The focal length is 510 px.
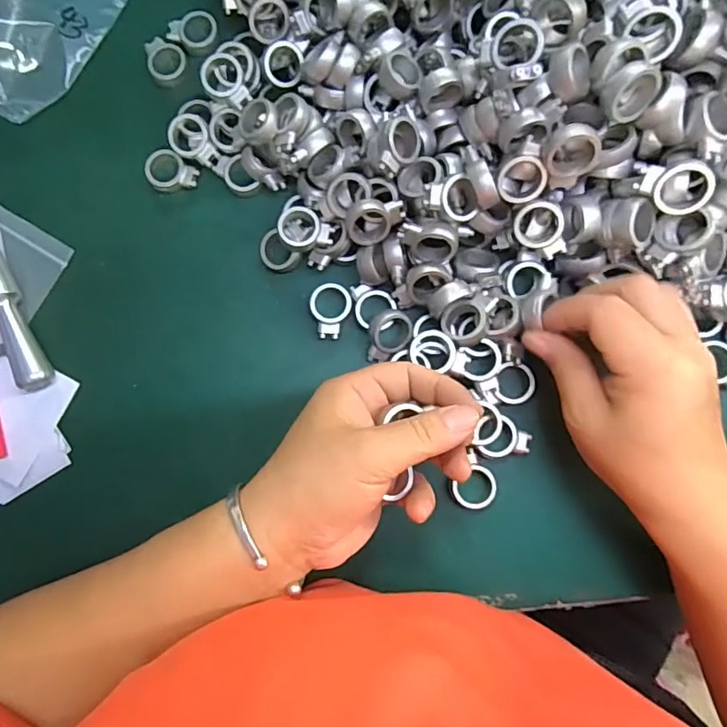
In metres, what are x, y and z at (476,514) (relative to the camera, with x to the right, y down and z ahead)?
(0.066, 0.090, 0.314)

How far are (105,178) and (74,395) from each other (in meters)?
0.147

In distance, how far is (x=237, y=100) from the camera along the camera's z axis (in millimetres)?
306

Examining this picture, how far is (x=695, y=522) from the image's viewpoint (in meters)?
0.251

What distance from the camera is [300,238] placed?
310mm

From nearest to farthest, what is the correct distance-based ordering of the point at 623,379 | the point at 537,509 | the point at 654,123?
the point at 623,379, the point at 654,123, the point at 537,509

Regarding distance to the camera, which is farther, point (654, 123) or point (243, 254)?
point (243, 254)

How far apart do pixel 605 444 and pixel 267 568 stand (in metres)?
0.172

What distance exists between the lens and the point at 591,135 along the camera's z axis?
266 mm

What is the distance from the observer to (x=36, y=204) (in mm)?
322

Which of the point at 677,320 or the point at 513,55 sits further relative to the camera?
the point at 513,55

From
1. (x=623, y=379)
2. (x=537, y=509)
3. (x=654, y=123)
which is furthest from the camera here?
(x=537, y=509)

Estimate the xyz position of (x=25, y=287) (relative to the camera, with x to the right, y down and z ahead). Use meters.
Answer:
(-0.225, -0.051, 0.317)

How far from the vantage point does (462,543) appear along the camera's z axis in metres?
0.314

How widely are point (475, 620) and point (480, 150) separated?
255 mm

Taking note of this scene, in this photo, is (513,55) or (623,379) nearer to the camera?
(623,379)

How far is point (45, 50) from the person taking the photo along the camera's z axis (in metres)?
0.318

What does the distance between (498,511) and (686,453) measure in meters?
0.107

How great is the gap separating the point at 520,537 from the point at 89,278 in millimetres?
317

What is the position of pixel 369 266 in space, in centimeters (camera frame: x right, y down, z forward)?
(0.2, -5.9, 30.7)

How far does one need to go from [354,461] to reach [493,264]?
164 millimetres

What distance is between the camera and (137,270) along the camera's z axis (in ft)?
1.069

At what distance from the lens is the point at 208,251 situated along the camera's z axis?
329 mm
